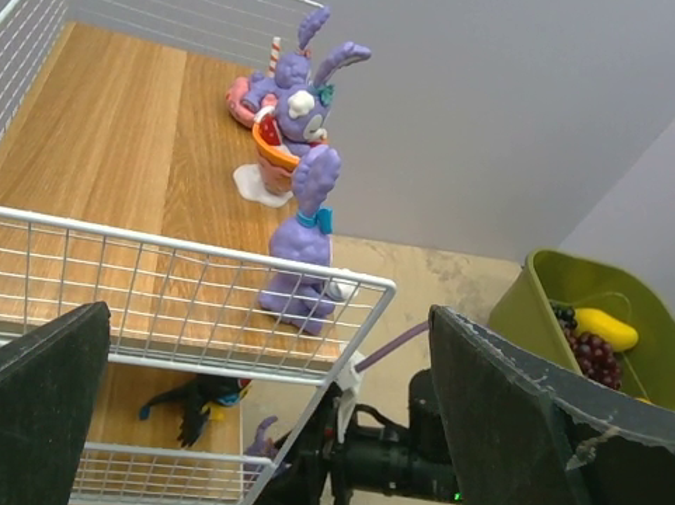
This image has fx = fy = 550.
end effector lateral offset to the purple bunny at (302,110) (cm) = right: 1.2
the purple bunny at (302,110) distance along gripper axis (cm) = 15.9
